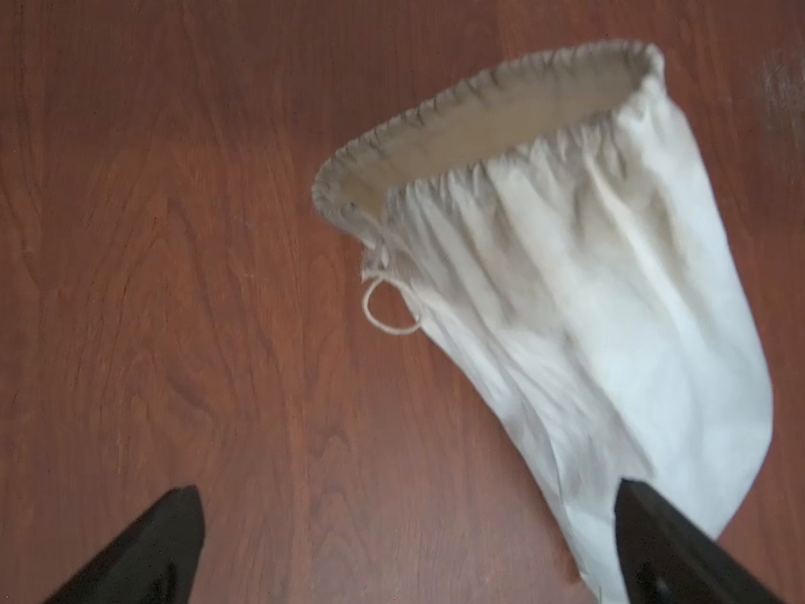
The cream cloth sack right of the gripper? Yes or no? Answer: Yes
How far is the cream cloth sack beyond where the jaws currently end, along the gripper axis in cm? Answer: About 7.1 centimeters
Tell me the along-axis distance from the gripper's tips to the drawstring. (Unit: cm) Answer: About 19.7 centimeters
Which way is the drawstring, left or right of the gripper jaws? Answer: Left
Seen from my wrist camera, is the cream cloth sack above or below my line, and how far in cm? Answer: 3.5 centimeters up
